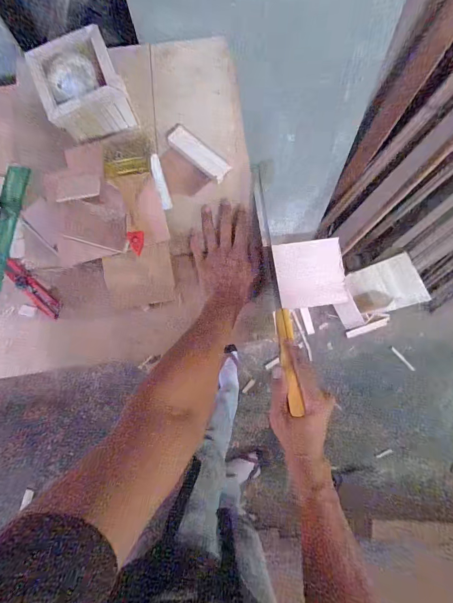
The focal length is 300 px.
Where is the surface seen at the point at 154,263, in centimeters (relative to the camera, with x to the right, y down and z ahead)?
(-11.7, -6.2, 49.3)

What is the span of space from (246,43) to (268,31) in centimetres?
4.7

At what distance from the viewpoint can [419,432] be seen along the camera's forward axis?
129.0cm

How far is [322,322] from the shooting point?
1295 millimetres

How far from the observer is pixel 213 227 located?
1.685 ft

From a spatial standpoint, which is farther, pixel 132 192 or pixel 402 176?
pixel 402 176

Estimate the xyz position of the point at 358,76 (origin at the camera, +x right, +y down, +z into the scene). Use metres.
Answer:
(0.276, -0.470, 0.633)

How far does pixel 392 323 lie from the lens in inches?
49.34

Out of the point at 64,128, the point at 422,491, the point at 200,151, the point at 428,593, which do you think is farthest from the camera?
the point at 422,491

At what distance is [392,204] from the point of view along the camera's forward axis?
3.366ft

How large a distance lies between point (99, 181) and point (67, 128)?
8.3 centimetres

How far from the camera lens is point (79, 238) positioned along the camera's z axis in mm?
501

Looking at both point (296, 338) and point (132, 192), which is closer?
point (132, 192)

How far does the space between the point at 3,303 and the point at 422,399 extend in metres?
1.51

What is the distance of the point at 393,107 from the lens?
830 millimetres

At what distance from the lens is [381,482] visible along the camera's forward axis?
1.26 m

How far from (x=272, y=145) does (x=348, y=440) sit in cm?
117.0

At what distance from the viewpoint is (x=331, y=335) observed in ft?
4.25

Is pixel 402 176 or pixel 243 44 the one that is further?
pixel 402 176

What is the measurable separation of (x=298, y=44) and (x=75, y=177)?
52.3 cm

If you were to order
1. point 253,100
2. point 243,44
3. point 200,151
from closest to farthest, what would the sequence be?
1. point 200,151
2. point 243,44
3. point 253,100

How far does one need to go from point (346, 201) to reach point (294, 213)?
0.21 meters

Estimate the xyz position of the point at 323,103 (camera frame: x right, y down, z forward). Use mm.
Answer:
(220, -451, 692)
